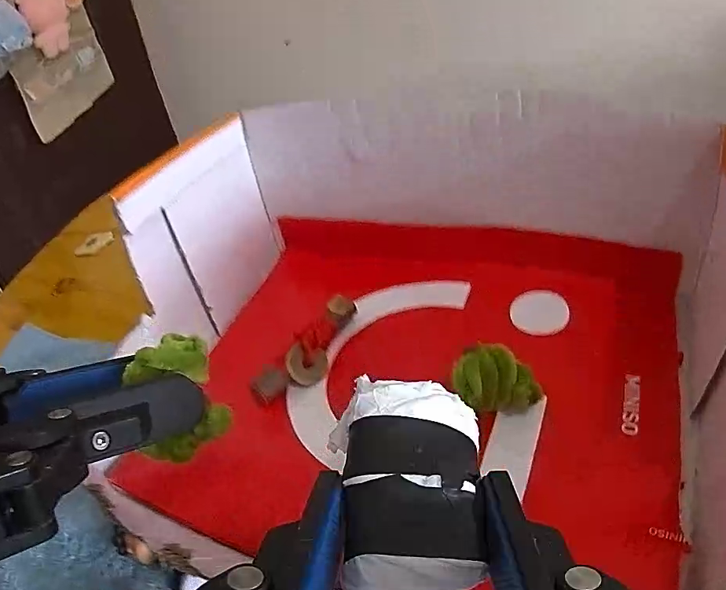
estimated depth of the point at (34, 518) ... 86 millimeters
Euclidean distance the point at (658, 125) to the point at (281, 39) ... 1152 millimeters
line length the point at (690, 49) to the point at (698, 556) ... 1097 millimeters
